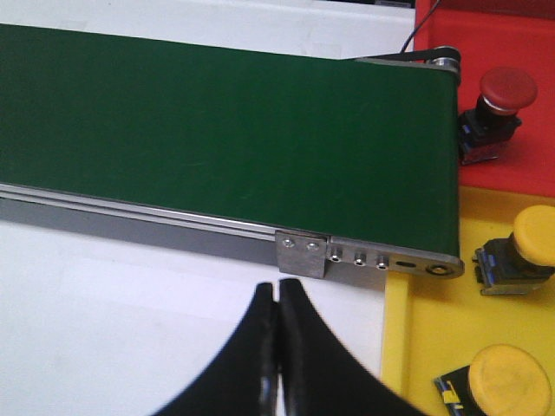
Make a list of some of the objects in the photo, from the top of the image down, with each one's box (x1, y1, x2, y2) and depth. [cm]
- red tray: [415, 0, 555, 197]; 43.8 cm
- green conveyor belt: [0, 25, 459, 257]; 29.2 cm
- red push button: [480, 67, 538, 110]; 30.7 cm
- yellow tray: [382, 187, 555, 416]; 29.8 cm
- yellow push button: [513, 205, 555, 267]; 25.0 cm
- yellow push button: [468, 344, 552, 416]; 21.2 cm

